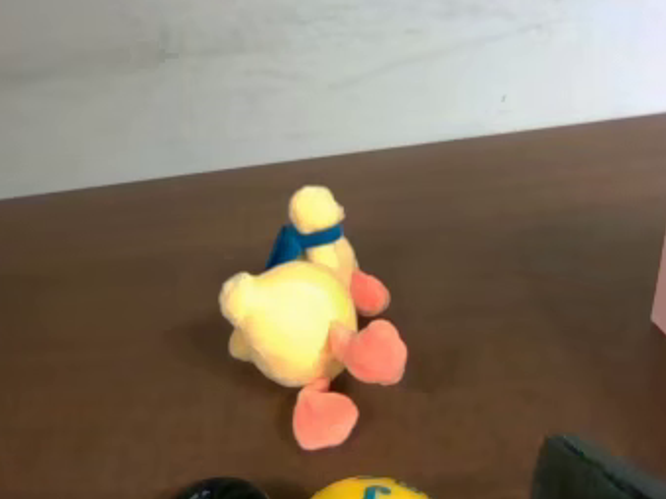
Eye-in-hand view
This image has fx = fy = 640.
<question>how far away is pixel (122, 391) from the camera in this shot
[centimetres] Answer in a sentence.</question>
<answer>The distance from the camera to pixel (122, 391) is 36.5 centimetres.</answer>
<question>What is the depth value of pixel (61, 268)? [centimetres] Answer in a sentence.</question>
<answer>The distance between the lens and pixel (61, 268) is 49.9 centimetres.</answer>
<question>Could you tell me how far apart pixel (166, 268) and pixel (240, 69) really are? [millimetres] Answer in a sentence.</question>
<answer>The actual distance between pixel (166, 268) and pixel (240, 69) is close to 215 millimetres.</answer>
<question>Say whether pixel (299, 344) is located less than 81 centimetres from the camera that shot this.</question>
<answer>Yep</answer>
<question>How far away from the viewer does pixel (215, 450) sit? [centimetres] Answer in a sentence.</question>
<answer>The distance between the lens and pixel (215, 450) is 32.1 centimetres.</answer>
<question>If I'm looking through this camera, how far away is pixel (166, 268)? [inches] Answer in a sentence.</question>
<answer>Along the camera's viewing axis, pixel (166, 268) is 18.9 inches out.</answer>
